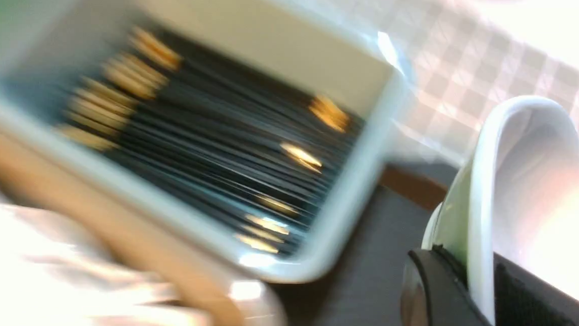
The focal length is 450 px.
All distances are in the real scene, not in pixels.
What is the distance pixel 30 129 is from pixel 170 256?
14.4cm

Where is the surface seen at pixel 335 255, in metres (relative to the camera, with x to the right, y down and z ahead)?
(0.041, 0.083, 0.409)

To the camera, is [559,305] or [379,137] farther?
[379,137]

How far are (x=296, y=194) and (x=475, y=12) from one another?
35.3cm

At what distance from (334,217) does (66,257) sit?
0.665 ft

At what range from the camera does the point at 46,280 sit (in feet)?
1.040

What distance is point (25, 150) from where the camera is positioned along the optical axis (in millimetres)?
329

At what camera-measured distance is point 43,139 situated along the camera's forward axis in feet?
1.087

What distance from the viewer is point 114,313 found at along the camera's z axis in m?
0.315

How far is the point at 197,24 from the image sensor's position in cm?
46.3

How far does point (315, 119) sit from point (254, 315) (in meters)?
0.212

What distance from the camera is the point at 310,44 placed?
1.356 ft

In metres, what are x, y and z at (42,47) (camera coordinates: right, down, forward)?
(-0.214, -0.100, 0.393)

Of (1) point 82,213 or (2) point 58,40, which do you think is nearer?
(1) point 82,213

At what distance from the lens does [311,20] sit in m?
0.396

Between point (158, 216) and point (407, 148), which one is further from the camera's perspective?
point (407, 148)

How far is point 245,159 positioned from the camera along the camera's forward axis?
43.0cm
